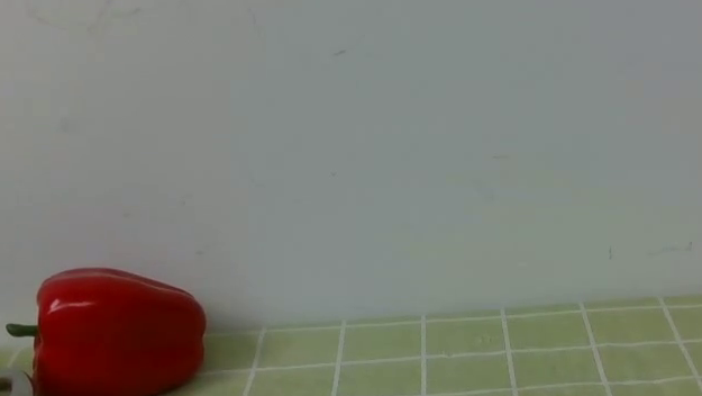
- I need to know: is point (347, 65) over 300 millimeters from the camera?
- Yes.
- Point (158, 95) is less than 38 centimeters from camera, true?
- No.
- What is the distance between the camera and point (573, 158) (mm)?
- 565 millimeters.
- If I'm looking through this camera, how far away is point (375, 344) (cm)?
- 57.8 centimeters.
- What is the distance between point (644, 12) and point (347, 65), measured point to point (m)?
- 0.159 meters.
